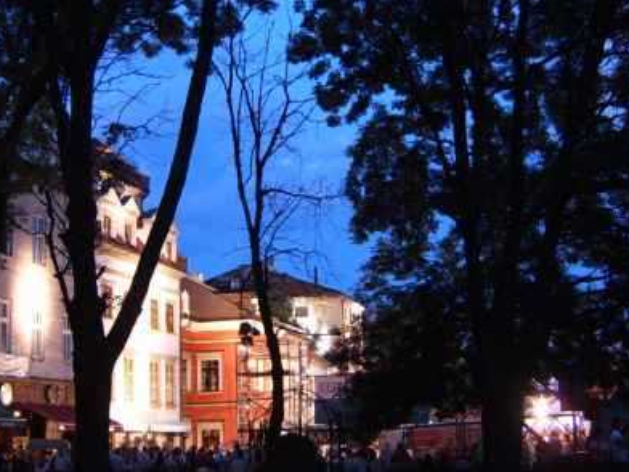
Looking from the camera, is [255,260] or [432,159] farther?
[255,260]

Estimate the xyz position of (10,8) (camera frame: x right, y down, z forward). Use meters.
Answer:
(-5.02, -3.75, 18.78)

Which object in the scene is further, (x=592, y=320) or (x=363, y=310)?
(x=363, y=310)

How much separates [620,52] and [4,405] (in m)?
30.8

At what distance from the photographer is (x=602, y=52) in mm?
19061

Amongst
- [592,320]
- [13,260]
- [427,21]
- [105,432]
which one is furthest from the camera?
[13,260]

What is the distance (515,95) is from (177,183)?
6.44 meters

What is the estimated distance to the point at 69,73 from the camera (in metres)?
14.6

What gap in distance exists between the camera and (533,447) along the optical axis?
36213 millimetres

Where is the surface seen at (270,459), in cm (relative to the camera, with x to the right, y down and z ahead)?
(-97, 491, 2519)

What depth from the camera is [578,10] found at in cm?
1893

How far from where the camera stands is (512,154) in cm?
1870

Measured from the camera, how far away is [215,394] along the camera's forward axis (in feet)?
224

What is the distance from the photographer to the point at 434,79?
66.4ft

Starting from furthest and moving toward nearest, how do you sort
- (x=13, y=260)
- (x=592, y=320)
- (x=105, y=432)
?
(x=13, y=260), (x=592, y=320), (x=105, y=432)

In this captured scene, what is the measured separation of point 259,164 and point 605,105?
1032cm

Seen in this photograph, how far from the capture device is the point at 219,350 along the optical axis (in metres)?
69.1

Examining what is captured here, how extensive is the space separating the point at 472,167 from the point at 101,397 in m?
8.92

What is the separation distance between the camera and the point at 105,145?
18191 millimetres

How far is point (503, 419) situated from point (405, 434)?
20147 millimetres

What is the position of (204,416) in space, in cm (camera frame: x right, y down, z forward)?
(-655, 1076, 6832)

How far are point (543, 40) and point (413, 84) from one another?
237 centimetres

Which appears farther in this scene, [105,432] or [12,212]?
[12,212]
